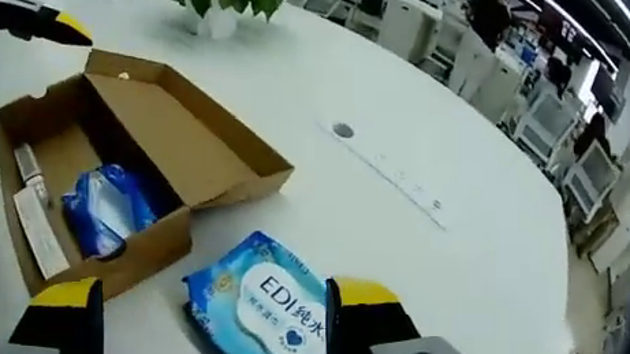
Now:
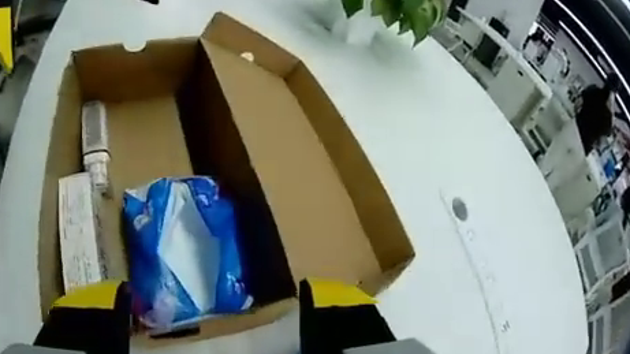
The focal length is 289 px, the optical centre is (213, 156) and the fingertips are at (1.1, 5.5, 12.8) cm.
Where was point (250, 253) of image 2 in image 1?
[152, 197]
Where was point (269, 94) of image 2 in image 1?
[148, 98]
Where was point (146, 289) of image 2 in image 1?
[89, 241]
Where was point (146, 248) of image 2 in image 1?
[82, 216]
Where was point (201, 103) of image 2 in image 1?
[99, 121]
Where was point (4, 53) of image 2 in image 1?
out of view
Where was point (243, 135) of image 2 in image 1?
[126, 126]
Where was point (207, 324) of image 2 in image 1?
[128, 237]
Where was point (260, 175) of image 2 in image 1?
[142, 145]
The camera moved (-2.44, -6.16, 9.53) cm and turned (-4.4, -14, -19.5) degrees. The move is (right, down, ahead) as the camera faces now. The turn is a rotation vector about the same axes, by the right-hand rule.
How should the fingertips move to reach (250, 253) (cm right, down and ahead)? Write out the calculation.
In image 1: (152, 197)
Lens distortion: small
Without the rotation = (152, 197) rotated by (4.4, 14, 19.5) degrees = (216, 164)
Disparity in y = 164 − 253 = -89 px
Pixels from centre = 164 − 156 = 8 px
Depth = (focal length × move down − pixels from centre × move ahead) ÷ disparity = (289 × (-6.16) − 8 × 9.53) ÷ (-89) = (-1780.24 − 76.24) ÷ (-89) = -1856.48 ÷ (-89) = 20.9 cm
Right of the camera ≈ 2.8 cm
Down from the camera ≈ 7.4 cm
From the fingertips = (right, down, depth) − fingertips = (2.8, 7.4, 20.9) − (1.1, 5.5, 12.8) = (1.7, 1.9, 8.1) cm
Between the fingers? no
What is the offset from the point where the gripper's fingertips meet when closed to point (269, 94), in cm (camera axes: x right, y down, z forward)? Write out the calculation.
In image 1: (148, 98)
Lens distortion: too large to triangulate
Depth ≈ 32.5 cm
Right of the camera ≈ 6.5 cm
Down from the camera ≈ -7.2 cm
From the fingertips = (right, down, depth) − fingertips = (6.5, -7.2, 32.5) − (1.1, 5.5, 12.8) = (5.4, -12.7, 19.7) cm
Between the fingers? no
